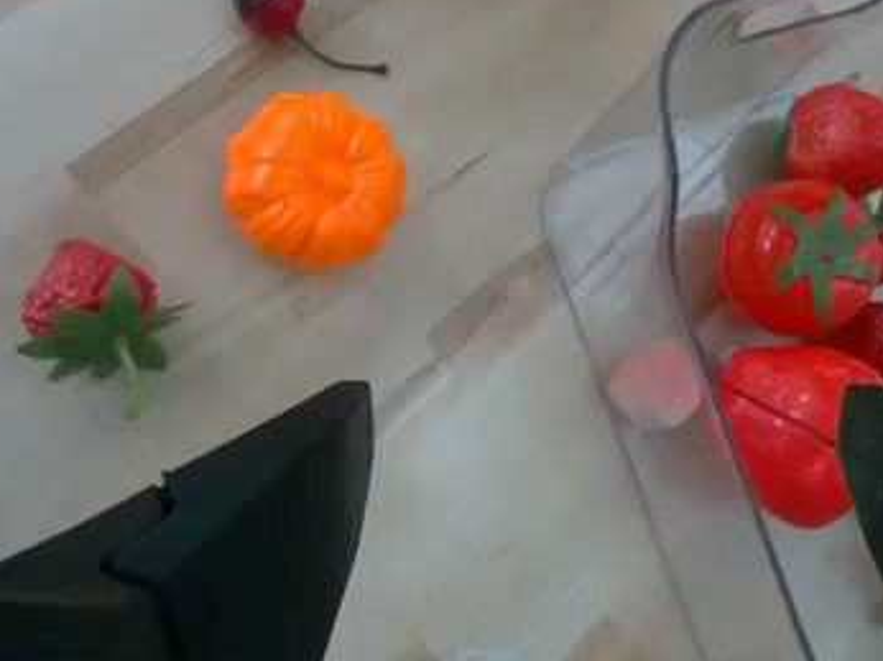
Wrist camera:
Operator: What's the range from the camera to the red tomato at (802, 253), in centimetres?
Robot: Roughly 27.2 centimetres
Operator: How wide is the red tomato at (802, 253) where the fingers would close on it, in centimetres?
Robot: Roughly 5.4 centimetres
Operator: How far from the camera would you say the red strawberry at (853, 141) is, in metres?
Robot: Roughly 0.297 metres
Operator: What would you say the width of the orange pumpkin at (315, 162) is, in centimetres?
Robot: Roughly 4.9 centimetres
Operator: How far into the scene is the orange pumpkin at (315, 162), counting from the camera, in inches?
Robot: Roughly 9.1 inches
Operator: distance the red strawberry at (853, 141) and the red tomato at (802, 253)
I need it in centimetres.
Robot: Roughly 5.5 centimetres
